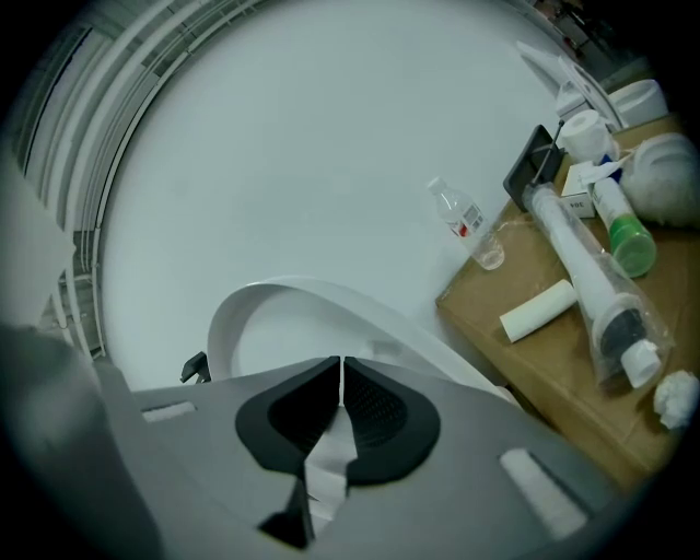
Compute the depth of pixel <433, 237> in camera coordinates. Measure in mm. 364 millimeters
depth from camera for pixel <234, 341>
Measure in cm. 21.6 centimeters
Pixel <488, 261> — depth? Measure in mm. 292 millimeters
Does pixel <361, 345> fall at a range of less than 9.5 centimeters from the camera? Nope
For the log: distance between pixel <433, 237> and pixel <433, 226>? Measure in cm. 2.6 centimeters
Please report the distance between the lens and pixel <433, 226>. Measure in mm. 359 millimeters
